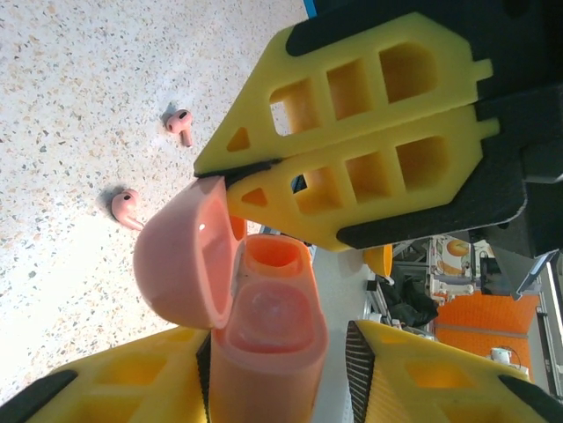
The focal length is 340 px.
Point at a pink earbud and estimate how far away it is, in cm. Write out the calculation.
Pixel: (124, 203)
Endpoints: (123, 191), (129, 227)
Size in the image = sqrt((129 - 123)**2 + (227 - 191)**2) = 36 px
Actual size ~ 2.6 cm
Depth = focal length * actual size / size in the image = 340 * 2.6 / 36 = 24.6 cm
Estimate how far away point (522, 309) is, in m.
3.194
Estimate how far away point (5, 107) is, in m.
0.179
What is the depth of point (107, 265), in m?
0.230
